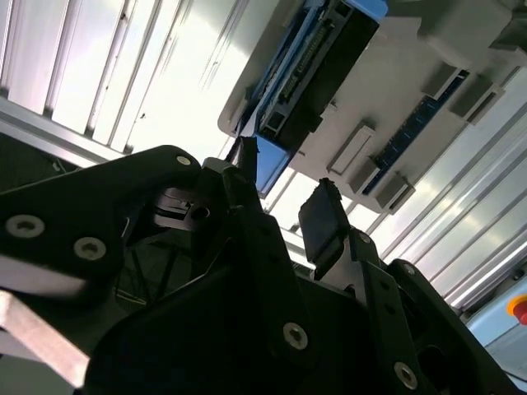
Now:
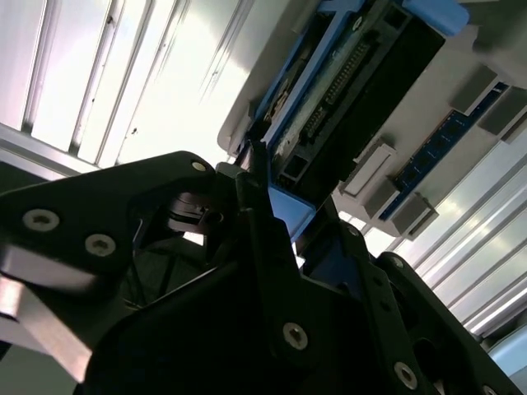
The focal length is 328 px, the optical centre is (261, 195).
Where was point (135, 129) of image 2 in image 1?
[143, 114]
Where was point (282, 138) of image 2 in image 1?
[268, 104]
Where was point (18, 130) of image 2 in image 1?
[40, 114]
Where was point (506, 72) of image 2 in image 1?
[442, 55]
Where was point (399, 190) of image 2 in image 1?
[379, 167]
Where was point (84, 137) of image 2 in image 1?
[98, 121]
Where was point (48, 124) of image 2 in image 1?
[66, 110]
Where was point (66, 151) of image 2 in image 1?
[82, 134]
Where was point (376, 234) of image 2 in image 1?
[361, 210]
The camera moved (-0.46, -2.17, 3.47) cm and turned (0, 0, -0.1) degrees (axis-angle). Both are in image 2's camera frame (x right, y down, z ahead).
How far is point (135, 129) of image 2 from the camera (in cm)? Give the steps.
Match in image 1: (143, 114)
Lens distortion: small
With the camera's turn undone = (143, 114) rotated by (0, 0, 0.1) degrees = (143, 114)
Shift in y = 114 - 129 = -15 px
Pixels from centre = 114 - 195 = -81 px
Depth = (focal length * move down - pixels from centre * move ahead) / shift = (328 * (-2.17) - (-81) * 3.47) / (-15) = (-711.76 - (-281.07)) / (-15) = -430.69 / (-15) = 28.7 cm
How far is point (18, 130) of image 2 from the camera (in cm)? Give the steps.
Match in image 1: (40, 114)
Lens distortion: small
With the camera's turn undone = (40, 114) rotated by (0, 0, 0.1) degrees = (40, 114)
Shift in x = 40 - 18 = 22 px
Pixels from centre = 40 - 261 = -221 px
Depth = (focal length * move right - pixels from centre * move ahead) / shift = (328 * (-0.46) - (-221) * 3.47) / 22 = (-150.88 - (-766.87)) / 22 = 615.99 / 22 = 28.0 cm
